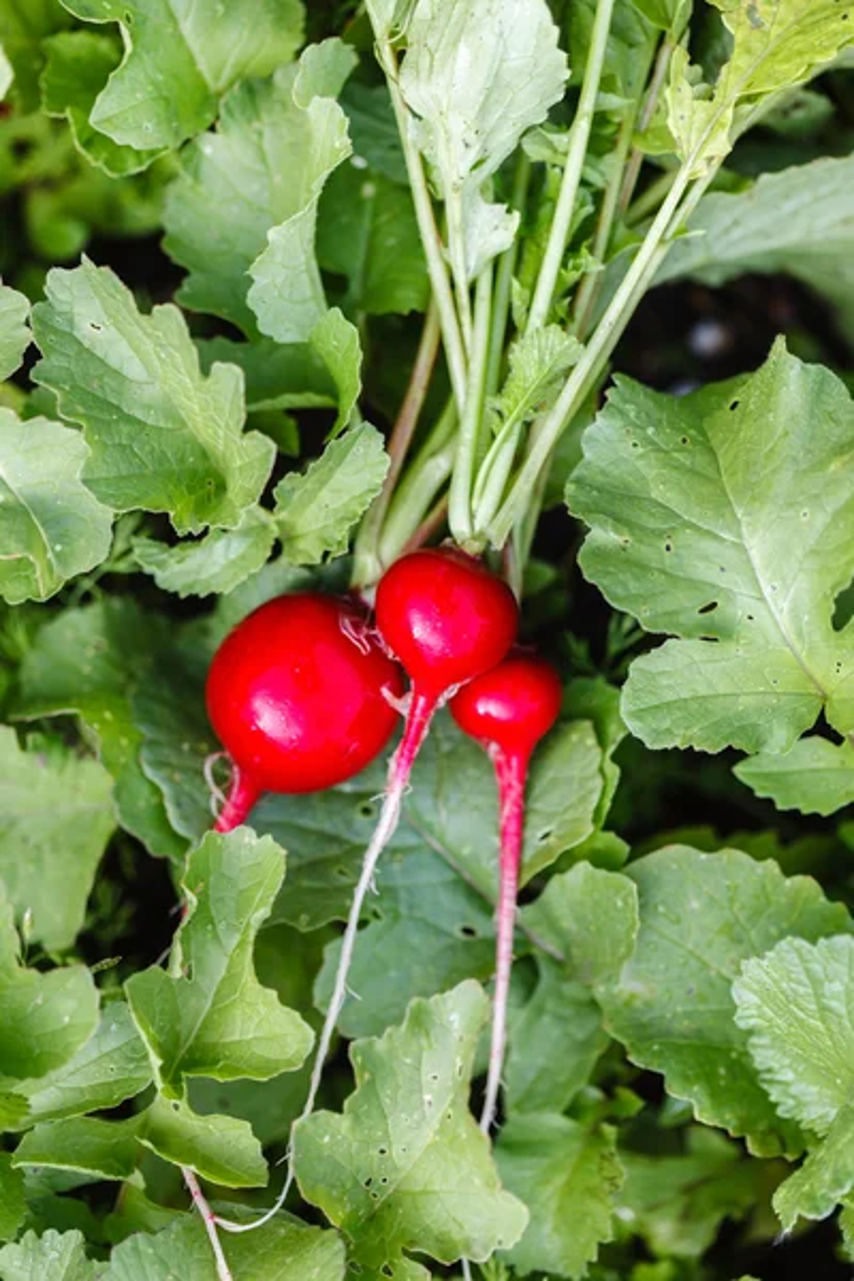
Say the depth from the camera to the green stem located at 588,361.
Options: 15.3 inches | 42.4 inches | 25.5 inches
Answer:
15.3 inches
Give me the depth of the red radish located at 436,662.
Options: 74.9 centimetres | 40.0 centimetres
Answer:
40.0 centimetres
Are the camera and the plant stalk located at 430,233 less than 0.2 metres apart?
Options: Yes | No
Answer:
No
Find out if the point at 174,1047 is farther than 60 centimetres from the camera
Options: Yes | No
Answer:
No
